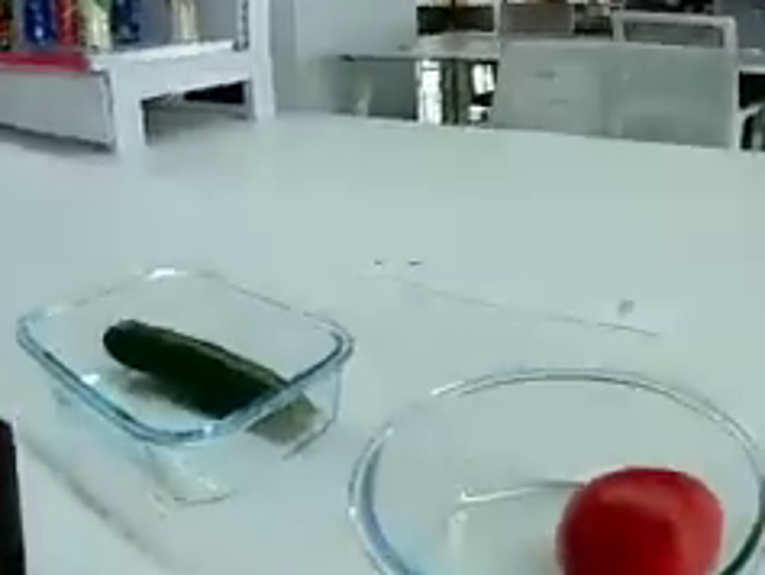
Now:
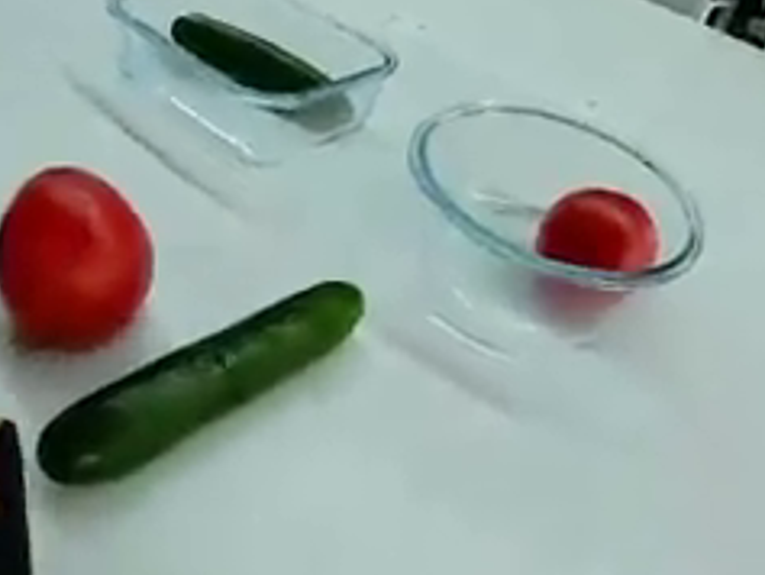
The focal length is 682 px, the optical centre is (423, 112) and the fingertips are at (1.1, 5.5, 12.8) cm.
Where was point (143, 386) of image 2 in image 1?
out of view
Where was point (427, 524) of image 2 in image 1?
out of view
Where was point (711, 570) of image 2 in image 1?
out of view
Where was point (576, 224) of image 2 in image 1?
[601, 529]
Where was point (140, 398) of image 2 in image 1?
out of view
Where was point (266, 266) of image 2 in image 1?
out of view
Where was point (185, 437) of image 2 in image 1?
out of view
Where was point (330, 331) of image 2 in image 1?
out of view
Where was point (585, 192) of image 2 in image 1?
[610, 477]
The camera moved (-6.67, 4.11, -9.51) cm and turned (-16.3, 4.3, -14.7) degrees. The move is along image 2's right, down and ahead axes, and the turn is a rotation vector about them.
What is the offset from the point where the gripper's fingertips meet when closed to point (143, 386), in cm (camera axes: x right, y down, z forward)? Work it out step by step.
Same point in image 1: out of view, so can't triangulate
Estimated depth ≈ 21.8 cm
Right of the camera ≈ -10.1 cm
Down from the camera ≈ 9.9 cm
From the fingertips = (right, down, depth) - fingertips = (-10.1, 9.9, 21.8) - (1.1, 5.5, 12.8) = (-11.2, 4.4, 9.0) cm
If I closed now, would that point be between the fingertips? no
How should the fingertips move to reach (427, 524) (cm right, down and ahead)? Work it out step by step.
Same point in image 1: out of view, so can't triangulate
Estimated depth ≈ 22.7 cm
Right of the camera ≈ 0.2 cm
Down from the camera ≈ 15.8 cm
From the fingertips = (right, down, depth) - fingertips = (0.2, 15.8, 22.7) - (1.1, 5.5, 12.8) = (-0.9, 10.3, 9.9) cm
If I closed now, would that point be between the fingertips? no
